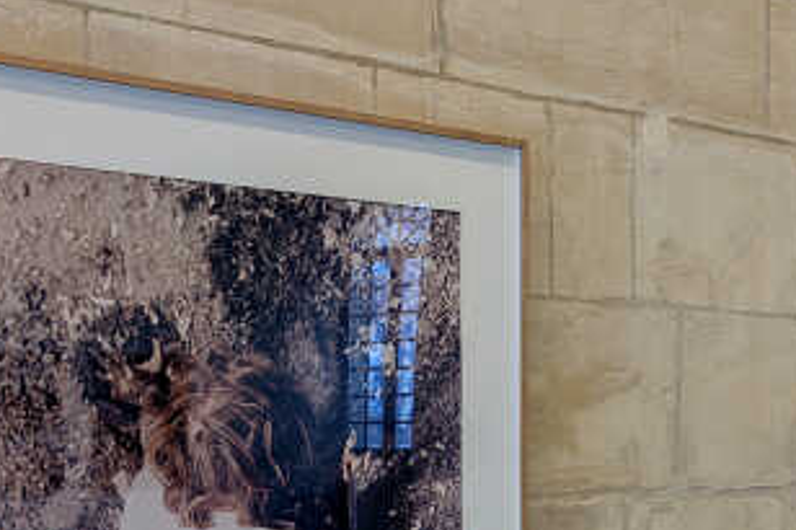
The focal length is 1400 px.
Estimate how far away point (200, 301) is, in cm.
179.1
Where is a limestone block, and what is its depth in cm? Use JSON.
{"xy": [226, 63], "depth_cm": 186.0}
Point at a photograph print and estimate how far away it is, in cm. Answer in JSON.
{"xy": [122, 427], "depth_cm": 173.7}
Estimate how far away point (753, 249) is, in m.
2.470
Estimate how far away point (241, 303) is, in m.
1.826
